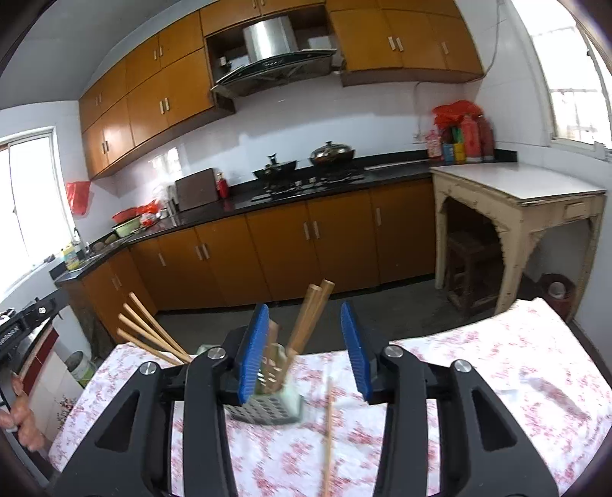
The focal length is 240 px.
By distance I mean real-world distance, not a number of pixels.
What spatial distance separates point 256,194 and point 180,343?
1.224 metres

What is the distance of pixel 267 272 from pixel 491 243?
1.353m

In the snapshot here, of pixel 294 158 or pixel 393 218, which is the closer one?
pixel 393 218

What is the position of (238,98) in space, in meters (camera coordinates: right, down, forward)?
(-0.545, -1.223, 1.585)

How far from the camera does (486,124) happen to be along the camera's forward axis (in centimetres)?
117.8

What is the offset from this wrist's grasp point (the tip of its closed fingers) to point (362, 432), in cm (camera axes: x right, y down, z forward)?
(8.3, 23.9, 13.6)

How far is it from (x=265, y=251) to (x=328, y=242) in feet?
1.311

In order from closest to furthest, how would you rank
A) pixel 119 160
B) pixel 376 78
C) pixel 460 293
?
pixel 460 293, pixel 376 78, pixel 119 160

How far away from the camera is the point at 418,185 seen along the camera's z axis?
4.074ft

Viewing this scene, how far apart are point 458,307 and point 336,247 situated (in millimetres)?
835

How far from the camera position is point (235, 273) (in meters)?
1.571

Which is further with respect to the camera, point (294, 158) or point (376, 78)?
point (294, 158)

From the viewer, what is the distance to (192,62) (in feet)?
3.754

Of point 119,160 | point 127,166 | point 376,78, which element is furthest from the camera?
point 127,166

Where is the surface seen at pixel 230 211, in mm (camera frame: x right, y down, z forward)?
(-467, -228, 1401)

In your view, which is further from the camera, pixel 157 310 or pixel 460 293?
pixel 157 310

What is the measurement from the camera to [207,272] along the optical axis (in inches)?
62.23

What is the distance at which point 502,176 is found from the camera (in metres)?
0.732

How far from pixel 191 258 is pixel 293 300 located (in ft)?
2.598

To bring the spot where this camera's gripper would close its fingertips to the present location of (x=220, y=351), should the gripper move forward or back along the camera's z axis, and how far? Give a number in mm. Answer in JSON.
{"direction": "back", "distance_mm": 53}

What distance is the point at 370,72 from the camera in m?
1.195

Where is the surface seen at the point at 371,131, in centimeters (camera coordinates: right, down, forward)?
(51.0, -91.4, 163.4)

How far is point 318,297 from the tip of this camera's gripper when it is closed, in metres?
0.109

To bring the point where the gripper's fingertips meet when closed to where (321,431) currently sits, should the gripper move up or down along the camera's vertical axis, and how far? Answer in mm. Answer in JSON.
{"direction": "down", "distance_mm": 245}

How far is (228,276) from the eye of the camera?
1581 millimetres

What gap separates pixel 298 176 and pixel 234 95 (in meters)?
0.848

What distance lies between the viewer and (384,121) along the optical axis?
1.590m
